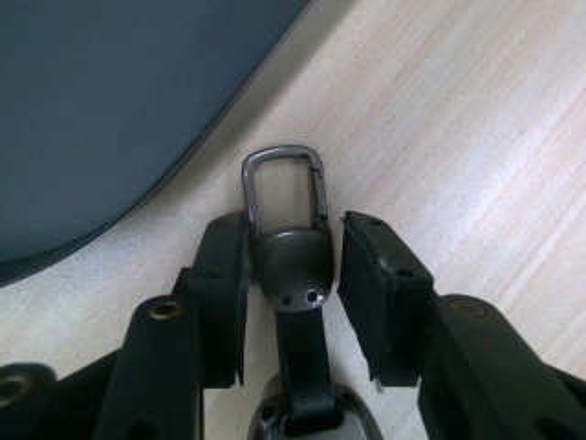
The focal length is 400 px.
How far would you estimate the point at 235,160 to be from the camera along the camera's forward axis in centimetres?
10.5

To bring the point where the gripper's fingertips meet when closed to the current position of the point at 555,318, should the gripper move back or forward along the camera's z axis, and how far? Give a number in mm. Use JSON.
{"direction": "forward", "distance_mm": 18}

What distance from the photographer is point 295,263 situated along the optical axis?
3.52 inches

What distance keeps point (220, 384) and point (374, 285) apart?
3.4cm

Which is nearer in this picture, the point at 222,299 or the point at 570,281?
the point at 222,299

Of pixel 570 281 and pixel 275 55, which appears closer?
pixel 275 55

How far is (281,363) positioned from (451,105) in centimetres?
8.3

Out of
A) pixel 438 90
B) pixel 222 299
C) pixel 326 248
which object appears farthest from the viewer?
pixel 438 90

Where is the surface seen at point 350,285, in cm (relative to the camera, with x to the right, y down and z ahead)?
(1.3, 1.5, 9.0)

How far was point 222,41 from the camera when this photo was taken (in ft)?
0.325

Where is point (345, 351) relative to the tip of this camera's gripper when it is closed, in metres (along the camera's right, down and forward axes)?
(0.016, 0.032, 0.006)

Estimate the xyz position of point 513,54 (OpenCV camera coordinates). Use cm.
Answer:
(6.1, -4.6, 11.5)

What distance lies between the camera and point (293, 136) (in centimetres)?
10.7

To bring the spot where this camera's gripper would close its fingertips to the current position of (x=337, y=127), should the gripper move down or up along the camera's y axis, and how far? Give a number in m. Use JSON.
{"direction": "up", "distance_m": 0.033}

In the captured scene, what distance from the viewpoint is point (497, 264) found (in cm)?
12.5

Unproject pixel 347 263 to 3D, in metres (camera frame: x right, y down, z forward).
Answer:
(0.012, 0.010, 0.092)

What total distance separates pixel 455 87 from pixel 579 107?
0.128 feet

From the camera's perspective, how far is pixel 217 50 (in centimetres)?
9.9

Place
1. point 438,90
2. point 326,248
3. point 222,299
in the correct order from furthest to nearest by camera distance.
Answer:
point 438,90 → point 326,248 → point 222,299

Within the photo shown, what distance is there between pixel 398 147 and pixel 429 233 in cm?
2.7

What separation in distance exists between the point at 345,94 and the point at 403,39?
2.1 centimetres

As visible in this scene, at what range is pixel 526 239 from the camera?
0.126 metres

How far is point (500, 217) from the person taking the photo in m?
0.123

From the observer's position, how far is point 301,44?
0.340 feet

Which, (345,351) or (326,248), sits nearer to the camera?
(326,248)

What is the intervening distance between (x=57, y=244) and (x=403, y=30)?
108mm

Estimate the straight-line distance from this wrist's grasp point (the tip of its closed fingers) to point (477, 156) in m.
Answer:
0.059
